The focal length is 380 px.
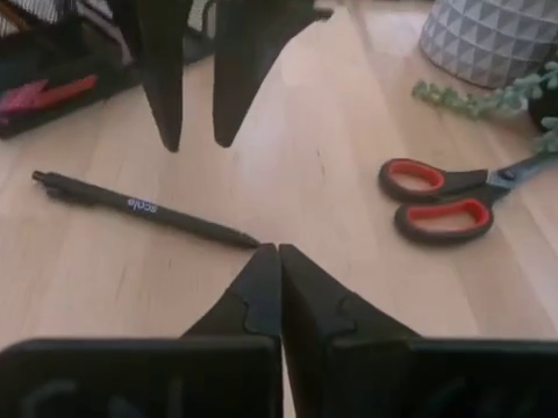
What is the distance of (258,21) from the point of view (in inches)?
6.49

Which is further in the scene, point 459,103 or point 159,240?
point 459,103

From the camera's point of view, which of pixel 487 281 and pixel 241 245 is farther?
pixel 487 281

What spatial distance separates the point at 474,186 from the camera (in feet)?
0.951

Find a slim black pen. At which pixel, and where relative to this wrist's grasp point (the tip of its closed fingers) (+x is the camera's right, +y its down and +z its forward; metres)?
(145, 207), offset (-0.078, -0.019, 0.106)

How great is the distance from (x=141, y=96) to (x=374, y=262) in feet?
0.712

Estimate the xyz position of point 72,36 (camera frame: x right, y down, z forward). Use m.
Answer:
(-0.166, -0.139, 0.285)

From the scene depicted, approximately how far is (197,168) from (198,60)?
140 mm

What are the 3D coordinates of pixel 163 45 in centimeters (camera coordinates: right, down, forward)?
(-4.7, -6.6, 14.8)

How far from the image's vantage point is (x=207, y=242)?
22.0cm

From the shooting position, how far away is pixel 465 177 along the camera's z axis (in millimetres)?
293

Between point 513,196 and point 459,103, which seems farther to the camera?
point 459,103

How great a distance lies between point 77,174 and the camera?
9.09 inches

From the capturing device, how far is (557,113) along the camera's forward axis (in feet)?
1.099

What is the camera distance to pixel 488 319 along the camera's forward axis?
0.229 m

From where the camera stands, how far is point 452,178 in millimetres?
289

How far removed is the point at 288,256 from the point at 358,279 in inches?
5.47

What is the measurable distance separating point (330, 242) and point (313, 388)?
171 mm
